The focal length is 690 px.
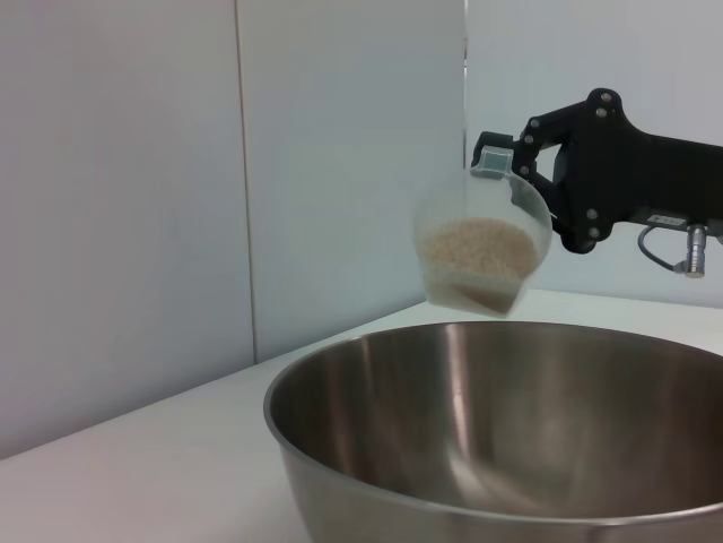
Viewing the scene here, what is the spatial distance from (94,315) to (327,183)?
28.2 centimetres

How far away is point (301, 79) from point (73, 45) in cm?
23.2

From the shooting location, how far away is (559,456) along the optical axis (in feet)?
1.110

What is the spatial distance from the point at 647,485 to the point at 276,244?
42.5 centimetres

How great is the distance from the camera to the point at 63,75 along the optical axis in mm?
473

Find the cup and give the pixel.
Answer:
(485,242)

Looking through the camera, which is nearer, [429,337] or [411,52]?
[429,337]

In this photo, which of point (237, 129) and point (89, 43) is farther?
point (237, 129)

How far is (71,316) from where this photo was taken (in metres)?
0.502

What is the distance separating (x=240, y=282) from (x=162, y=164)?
13.4 cm

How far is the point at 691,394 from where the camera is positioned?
301 millimetres

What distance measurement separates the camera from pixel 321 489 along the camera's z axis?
7.93 inches

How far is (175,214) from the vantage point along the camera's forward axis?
561 millimetres

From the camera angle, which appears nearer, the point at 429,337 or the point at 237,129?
the point at 429,337

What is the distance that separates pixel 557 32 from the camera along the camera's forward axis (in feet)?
2.772

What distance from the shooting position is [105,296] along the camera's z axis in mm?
521

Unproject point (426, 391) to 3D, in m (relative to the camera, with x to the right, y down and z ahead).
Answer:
(0.037, 0.060, 0.348)

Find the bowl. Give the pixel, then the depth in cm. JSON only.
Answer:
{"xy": [498, 430], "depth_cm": 35.0}

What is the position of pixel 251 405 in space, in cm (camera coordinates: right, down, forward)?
(-8.2, 10.5, 55.2)
